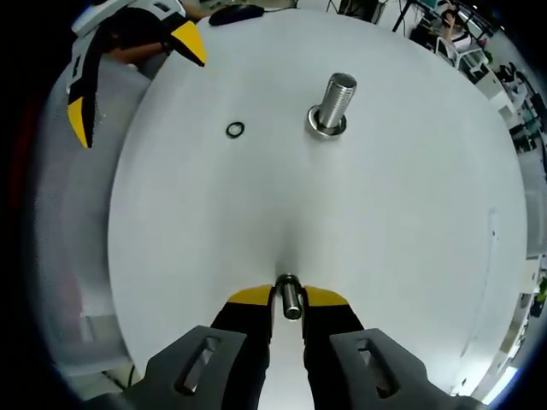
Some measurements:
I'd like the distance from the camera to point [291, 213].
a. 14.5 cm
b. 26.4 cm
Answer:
a
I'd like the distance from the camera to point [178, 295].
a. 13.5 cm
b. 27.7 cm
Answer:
a
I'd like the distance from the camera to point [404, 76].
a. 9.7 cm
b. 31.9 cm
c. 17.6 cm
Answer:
c
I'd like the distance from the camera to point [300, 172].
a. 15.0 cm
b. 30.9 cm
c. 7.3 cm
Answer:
a
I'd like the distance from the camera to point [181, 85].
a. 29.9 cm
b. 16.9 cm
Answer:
b
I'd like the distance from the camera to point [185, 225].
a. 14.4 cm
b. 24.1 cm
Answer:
a
